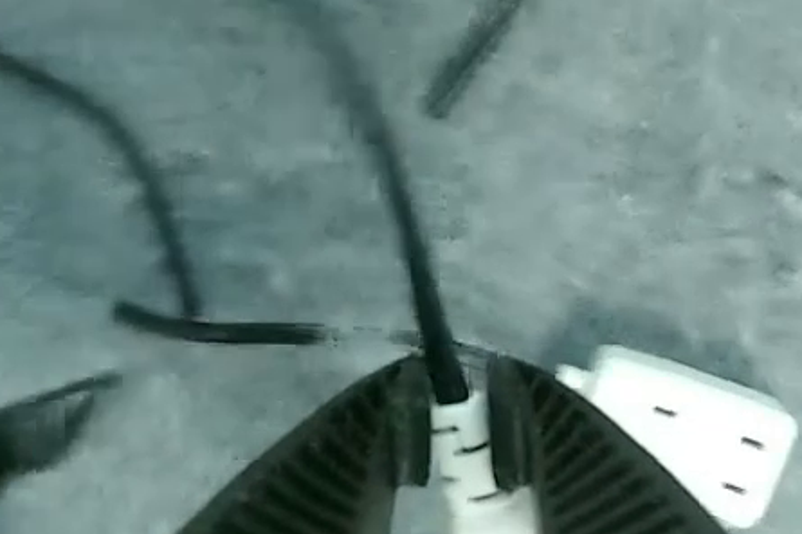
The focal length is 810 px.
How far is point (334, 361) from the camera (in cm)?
21.8
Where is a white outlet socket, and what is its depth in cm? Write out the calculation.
Pixel: (682, 432)
Opposite edges: (618, 345), (775, 485)
Size in the image = √((775 - 618)² + (485 - 345)²) = 210 px
Real size ≈ 4.9 cm
Depth = focal length · real size / size in the image = 810 · 4.9 / 210 = 18.9 cm
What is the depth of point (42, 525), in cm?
23.0
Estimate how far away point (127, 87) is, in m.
0.216
